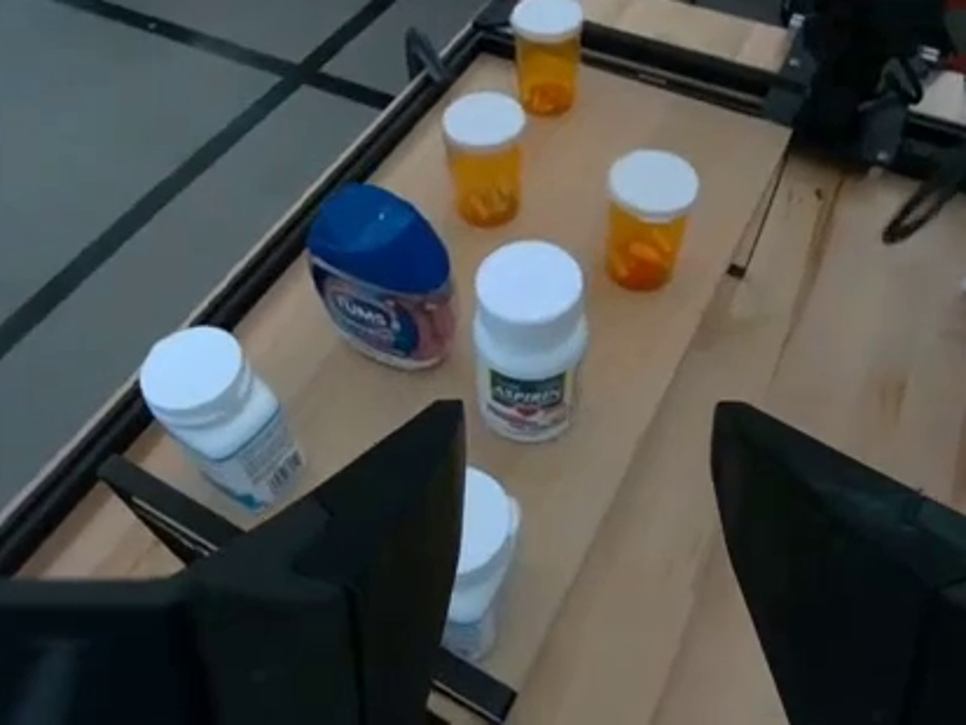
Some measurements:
If you trim the photo inward from its left edge, which gets cut off first, the white cap located at [653, 176] or the white bottle located at [211, 401]?

The white bottle.

Would a line sliding down from the top of the photo reach the white bottle located at [211, 401] before the white cap located at [653, 176]?

No.

A bar sliding in from the right side of the image would reach which one last, the white bottle located at [211, 401] or the white cap located at [653, 176]?

The white bottle.

